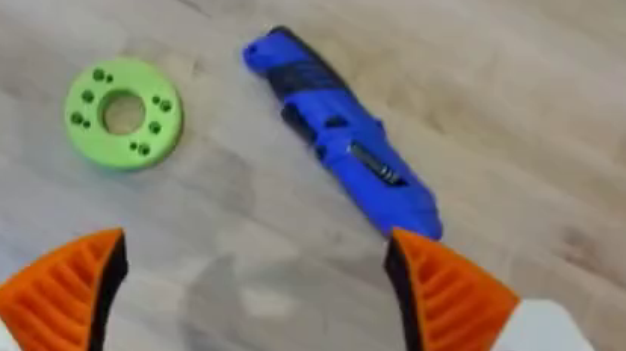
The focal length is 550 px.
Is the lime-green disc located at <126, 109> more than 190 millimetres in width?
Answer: No
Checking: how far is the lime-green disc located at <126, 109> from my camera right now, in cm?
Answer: 44.8
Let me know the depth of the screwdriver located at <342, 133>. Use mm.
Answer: 411
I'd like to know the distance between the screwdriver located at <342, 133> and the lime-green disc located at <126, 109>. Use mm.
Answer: 174
